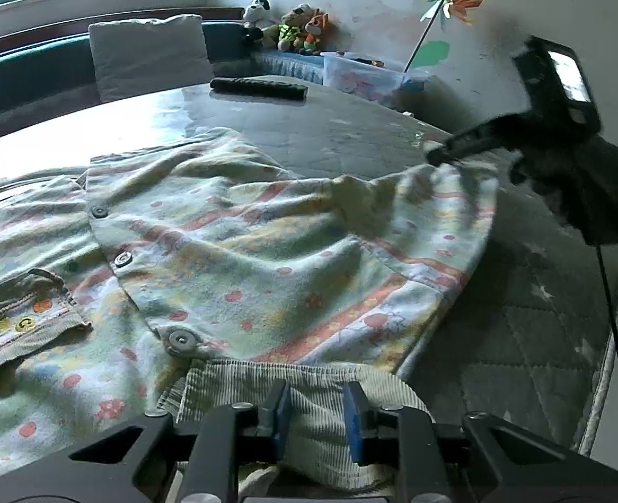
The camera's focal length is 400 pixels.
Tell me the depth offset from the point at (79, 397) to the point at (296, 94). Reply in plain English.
18.9 in behind.
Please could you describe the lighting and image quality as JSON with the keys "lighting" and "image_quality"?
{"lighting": "dim overall, with bright glare at the left of the surface", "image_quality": "somewhat soft and grainy, but the main items are recognisable"}
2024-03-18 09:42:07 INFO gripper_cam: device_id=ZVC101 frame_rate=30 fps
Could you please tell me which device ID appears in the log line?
The device ID in the log line is ZVC101.
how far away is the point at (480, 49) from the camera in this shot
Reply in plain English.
Roughly 53.9 in.
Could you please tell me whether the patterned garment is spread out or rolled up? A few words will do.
Spread out, with some wrinkles
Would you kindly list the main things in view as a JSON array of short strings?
["patterned garment with buttons", "black gripper jaws", "second black gripper with a screen", "long black object", "pale cushion", "stuffed toys", "clear plastic bin", "quilted grey covering"]
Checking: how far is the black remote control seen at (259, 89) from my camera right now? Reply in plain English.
Maybe 24.3 in.
